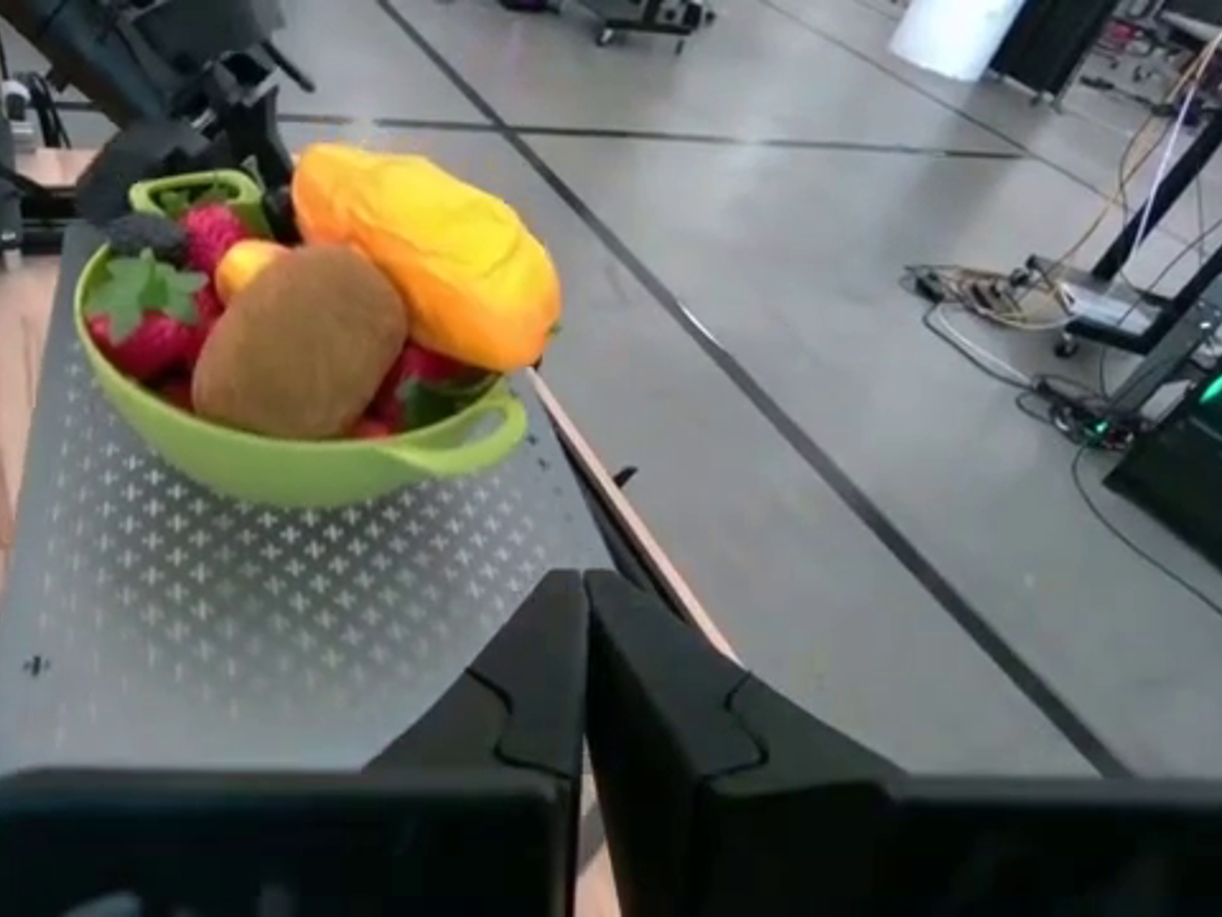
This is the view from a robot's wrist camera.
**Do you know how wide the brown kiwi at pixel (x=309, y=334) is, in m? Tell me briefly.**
The brown kiwi at pixel (x=309, y=334) measures 0.049 m across.

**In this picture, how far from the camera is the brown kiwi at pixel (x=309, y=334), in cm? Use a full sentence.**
The brown kiwi at pixel (x=309, y=334) sits 24.4 cm from the camera.

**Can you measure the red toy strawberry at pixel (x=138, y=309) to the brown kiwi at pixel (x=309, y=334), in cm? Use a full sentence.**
The real-world distance between the red toy strawberry at pixel (x=138, y=309) and the brown kiwi at pixel (x=309, y=334) is approximately 6.5 cm.

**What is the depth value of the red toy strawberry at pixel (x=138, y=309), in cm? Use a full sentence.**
Relative to the camera, the red toy strawberry at pixel (x=138, y=309) sits at a depth of 26.6 cm.

